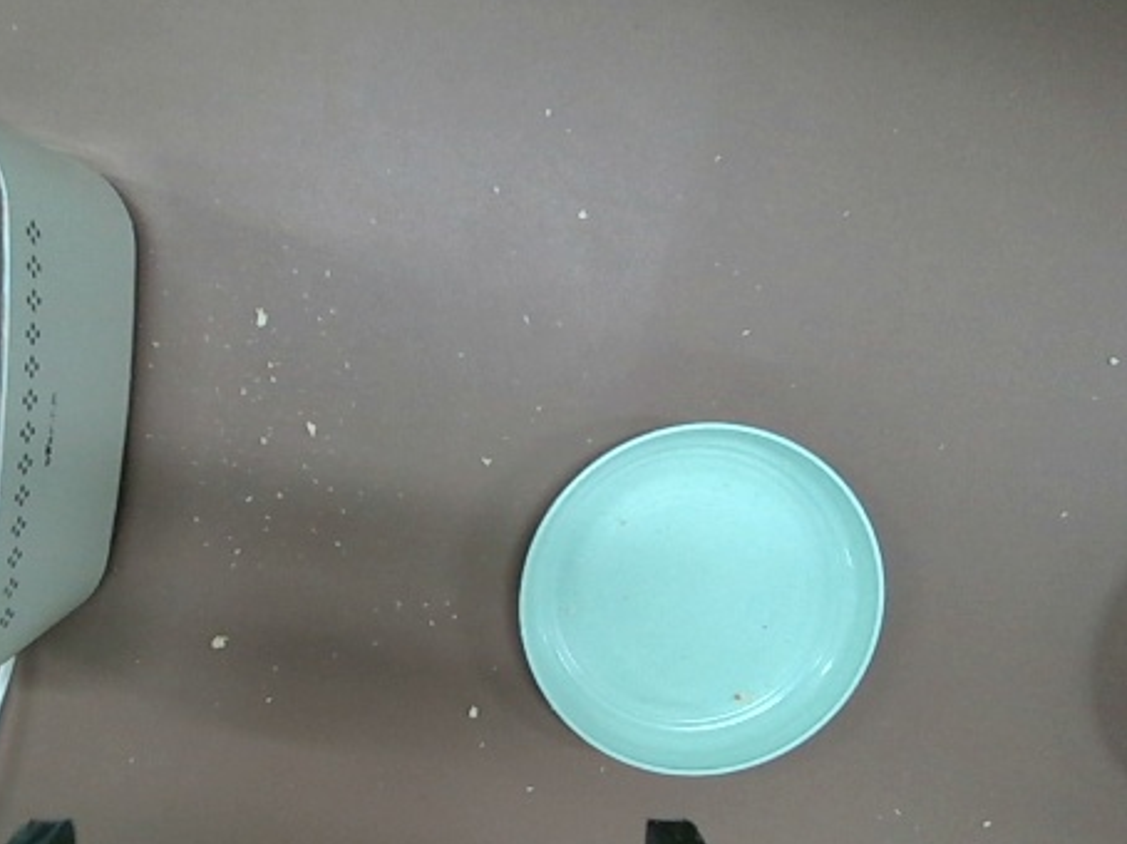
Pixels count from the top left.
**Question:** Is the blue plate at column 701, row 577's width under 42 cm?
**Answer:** yes

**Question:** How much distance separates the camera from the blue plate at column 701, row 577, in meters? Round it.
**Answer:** 0.54 m

